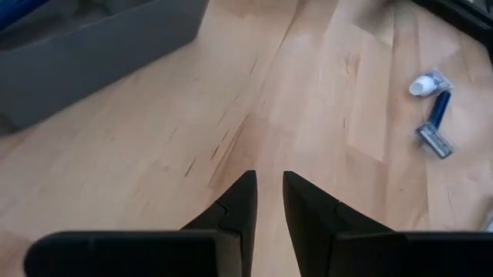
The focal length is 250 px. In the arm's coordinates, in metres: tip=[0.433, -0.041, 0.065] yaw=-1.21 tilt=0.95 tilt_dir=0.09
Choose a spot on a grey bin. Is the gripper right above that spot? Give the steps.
Grey bin: at (75, 45)
Going straight down, the gripper lands at: (229, 219)
Gap right in the picture: about -0.101 m
Gap up in the picture: about 0.068 m
Picture right, in the arm's axes = (cos(yaw), sin(yaw)) = (cos(-1.21), sin(-1.21)) = (0.353, -0.936)
Picture up, in the arm's axes = (-sin(yaw), cos(yaw)) = (0.936, 0.353)
Move = gap right * picture right + gap up * picture up = -0.101 * (0.353, -0.936) + 0.068 * (0.936, 0.353) = (0.028, 0.119) m
Goal = tip + move = (0.433, -0.041) + (0.028, 0.119) = (0.461, 0.078) m
Distance to move = sqrt(0.028^2 + 0.119^2) = 0.122 m
Lined up (within 0.02 m)? 0.122 >= 0.02, so no
